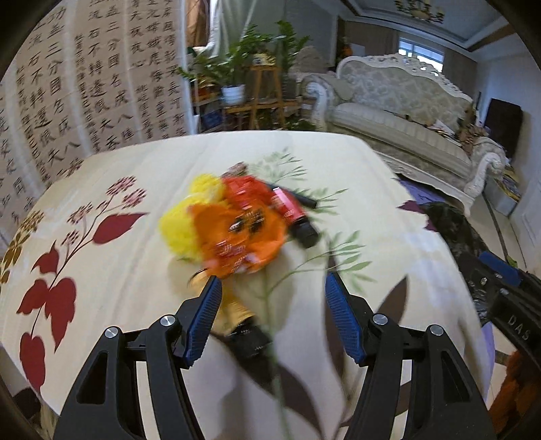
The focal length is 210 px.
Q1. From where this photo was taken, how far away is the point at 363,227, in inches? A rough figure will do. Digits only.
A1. 8

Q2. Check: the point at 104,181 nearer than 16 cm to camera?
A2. no

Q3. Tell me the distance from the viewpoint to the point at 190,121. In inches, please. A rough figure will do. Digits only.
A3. 41

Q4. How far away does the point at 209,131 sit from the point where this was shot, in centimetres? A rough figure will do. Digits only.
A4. 144

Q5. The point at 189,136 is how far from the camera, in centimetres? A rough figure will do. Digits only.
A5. 40

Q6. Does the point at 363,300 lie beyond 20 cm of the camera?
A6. no

